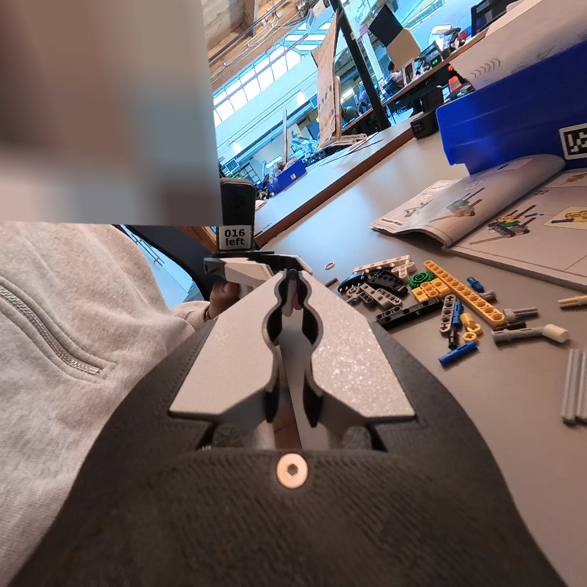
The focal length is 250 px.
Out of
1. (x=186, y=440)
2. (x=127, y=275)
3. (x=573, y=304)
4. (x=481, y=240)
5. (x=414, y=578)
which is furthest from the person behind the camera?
(x=127, y=275)

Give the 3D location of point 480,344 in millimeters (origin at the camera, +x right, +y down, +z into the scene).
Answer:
(120, 32, 162)

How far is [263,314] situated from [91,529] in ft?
0.222

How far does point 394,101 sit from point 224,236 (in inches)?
128.24

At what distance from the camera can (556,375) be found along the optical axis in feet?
0.416

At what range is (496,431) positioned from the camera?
0.405 ft

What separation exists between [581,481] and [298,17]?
718.5 centimetres

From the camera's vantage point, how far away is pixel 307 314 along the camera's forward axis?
0.103m

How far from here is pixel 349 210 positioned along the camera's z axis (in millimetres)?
569

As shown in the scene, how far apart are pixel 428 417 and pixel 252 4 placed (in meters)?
6.157

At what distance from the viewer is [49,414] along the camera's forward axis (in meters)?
0.147

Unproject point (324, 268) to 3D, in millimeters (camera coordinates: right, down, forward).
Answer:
(50, -40, 400)

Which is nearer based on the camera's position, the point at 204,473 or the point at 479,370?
the point at 204,473

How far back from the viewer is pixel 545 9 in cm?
17.6

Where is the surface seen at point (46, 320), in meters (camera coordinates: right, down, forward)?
(-0.165, 0.018, 0.171)

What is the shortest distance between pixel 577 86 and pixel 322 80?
4.519 ft

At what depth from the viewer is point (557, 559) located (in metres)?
0.087

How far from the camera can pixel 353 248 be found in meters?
0.394

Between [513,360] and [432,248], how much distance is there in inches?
6.24

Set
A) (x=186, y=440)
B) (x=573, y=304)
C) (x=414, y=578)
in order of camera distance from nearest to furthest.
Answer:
(x=414, y=578)
(x=186, y=440)
(x=573, y=304)

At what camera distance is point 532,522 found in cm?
9.6

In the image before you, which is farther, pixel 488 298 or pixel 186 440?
pixel 488 298

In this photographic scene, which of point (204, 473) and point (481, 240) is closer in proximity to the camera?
point (204, 473)
